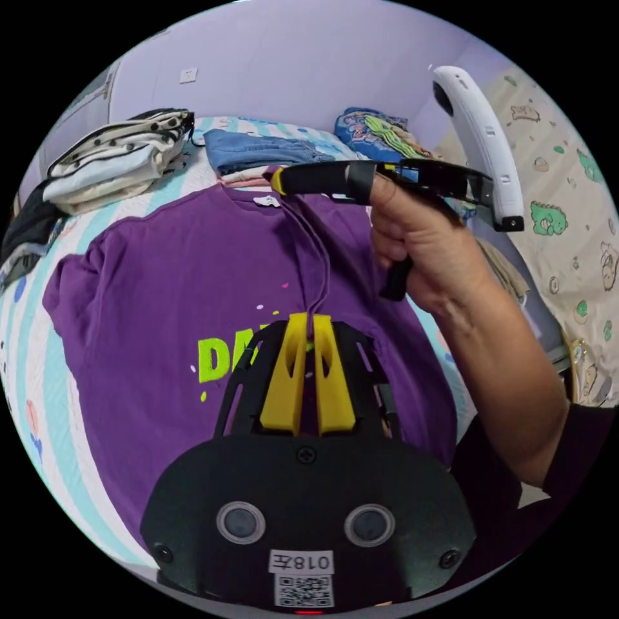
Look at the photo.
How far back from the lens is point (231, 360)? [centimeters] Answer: 20.1cm
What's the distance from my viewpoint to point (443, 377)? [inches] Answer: 11.2in
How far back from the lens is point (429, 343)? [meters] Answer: 0.311m
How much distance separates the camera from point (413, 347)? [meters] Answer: 0.291m
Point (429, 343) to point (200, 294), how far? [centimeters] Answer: 40.5cm
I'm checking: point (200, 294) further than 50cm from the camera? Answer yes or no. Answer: no
